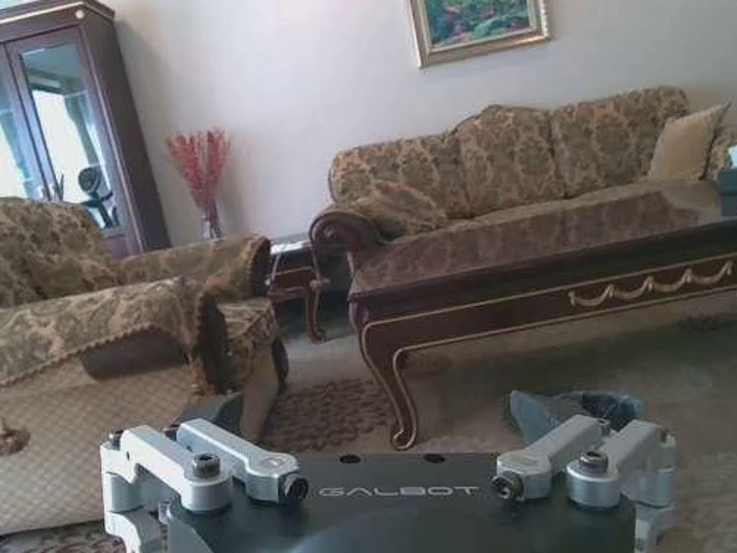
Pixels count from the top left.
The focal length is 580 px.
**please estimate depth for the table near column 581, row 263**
Approx. 1.63 m.

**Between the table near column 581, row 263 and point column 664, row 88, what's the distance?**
Approx. 2.21 m.

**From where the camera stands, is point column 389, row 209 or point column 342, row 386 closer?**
Point column 342, row 386.

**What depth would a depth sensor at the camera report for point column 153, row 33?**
Approx. 3.49 m.

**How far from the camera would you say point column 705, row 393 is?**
Approx. 1.73 m.

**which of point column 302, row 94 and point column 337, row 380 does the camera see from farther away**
Point column 302, row 94.

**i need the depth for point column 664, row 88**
Approx. 3.27 m.

